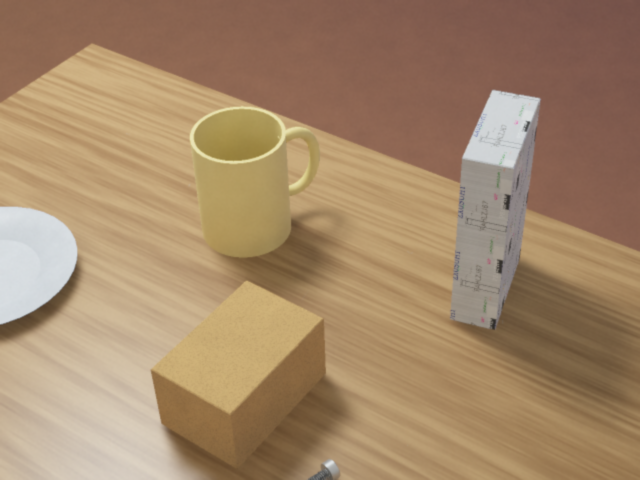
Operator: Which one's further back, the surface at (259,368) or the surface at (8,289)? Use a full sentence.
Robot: Checking the surface at (259,368) against the surface at (8,289), the farther from the camera turns out to be the surface at (8,289).
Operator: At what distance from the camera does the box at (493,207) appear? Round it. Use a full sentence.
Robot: The distance from the camera to the box at (493,207) is 0.81 m.
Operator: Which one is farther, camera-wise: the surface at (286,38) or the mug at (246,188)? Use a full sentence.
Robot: Measured from the camera, the farther of the surface at (286,38) and the mug at (246,188) is the surface at (286,38).
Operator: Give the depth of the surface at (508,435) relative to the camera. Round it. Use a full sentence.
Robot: The range from the camera to the surface at (508,435) is 0.81 m.
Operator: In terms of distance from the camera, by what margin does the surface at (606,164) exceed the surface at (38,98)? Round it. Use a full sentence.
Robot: Seen from the camera, the surface at (606,164) lies further off than the surface at (38,98) by about 1.05 m.
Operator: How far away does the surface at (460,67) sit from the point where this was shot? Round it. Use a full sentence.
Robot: Relative to the camera, the surface at (460,67) sits at a depth of 2.50 m.
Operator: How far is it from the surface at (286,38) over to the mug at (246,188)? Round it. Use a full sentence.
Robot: The surface at (286,38) and the mug at (246,188) sit about 1.77 m from each other.
